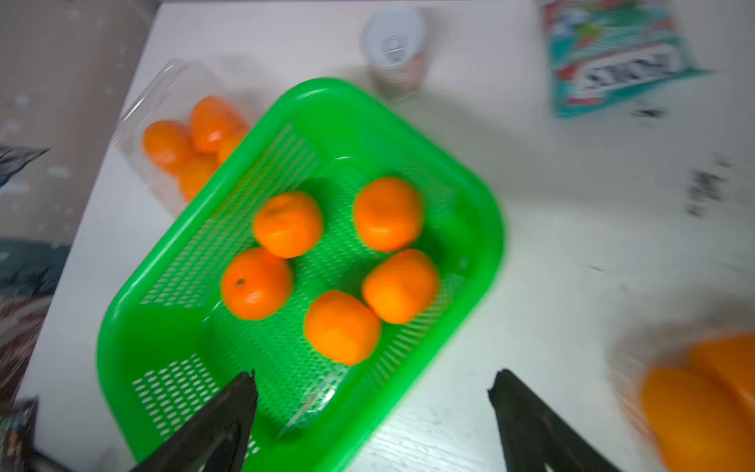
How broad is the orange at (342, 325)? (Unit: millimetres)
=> 76 mm
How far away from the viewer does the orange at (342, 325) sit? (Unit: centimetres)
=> 24.8 cm
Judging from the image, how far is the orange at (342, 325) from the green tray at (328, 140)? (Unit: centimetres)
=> 20.3 cm
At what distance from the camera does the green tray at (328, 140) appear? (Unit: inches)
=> 12.8 in
